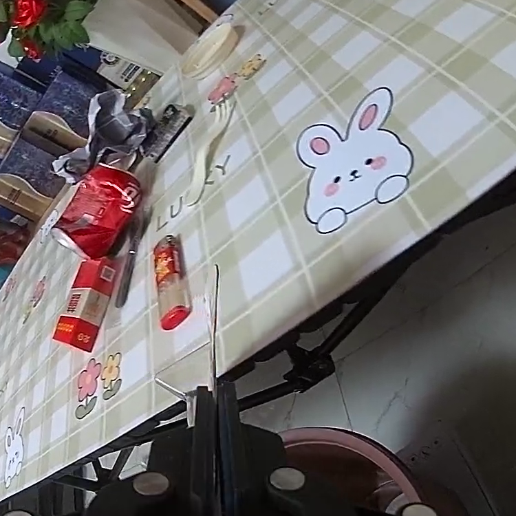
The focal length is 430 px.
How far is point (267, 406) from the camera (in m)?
0.847
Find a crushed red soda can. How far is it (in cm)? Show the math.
Location: (105, 197)
Edges: (73, 251), (122, 170)
Size in pixels = sqrt((122 - 73)^2 + (251 - 170)^2) = 95 px
Real size ≈ 9.7 cm
Depth = focal length * real size / size in pixels = 430 * 9.7 / 95 = 43.9 cm
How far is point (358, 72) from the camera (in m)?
0.249
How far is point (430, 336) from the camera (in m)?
0.639
